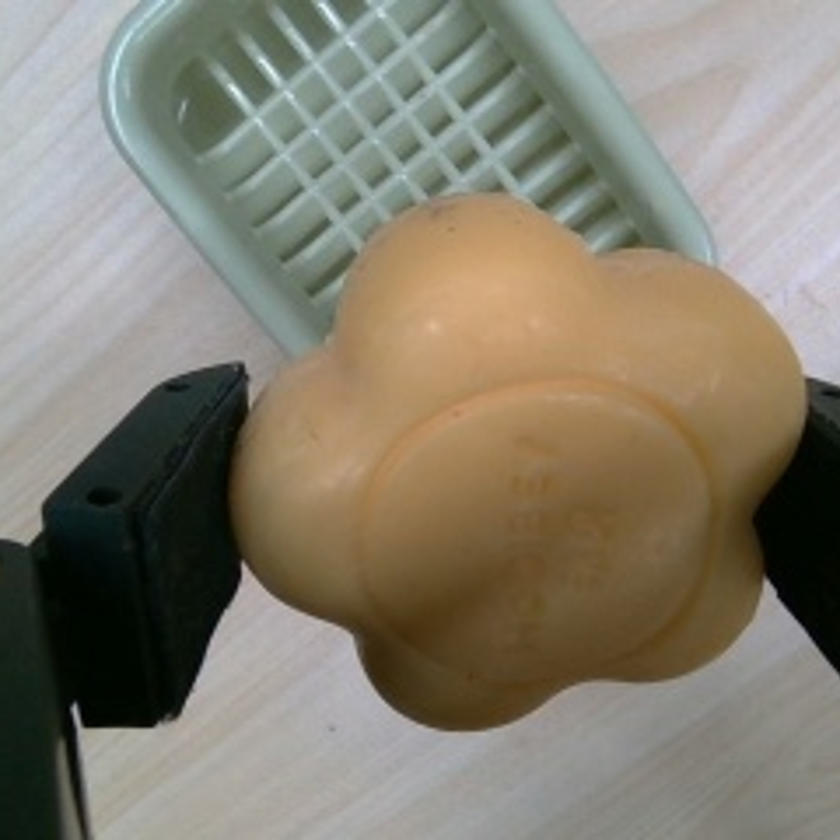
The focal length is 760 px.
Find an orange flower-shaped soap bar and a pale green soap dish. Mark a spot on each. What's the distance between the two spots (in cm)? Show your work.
Orange flower-shaped soap bar: pixel (512, 456), depth ≈ 7.5 cm
Pale green soap dish: pixel (306, 113), depth ≈ 16.6 cm
Difference in the image plane ≈ 8.0 cm
Depth difference = 16.6 - 7.5 = 9.1 cm
Straight-line distance = √(difference in the image plane² + depth difference²) = √(8.0² + 9.1²) = 12.1 cm
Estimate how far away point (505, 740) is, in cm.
21.8
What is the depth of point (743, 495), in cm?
8.6
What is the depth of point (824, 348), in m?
0.191
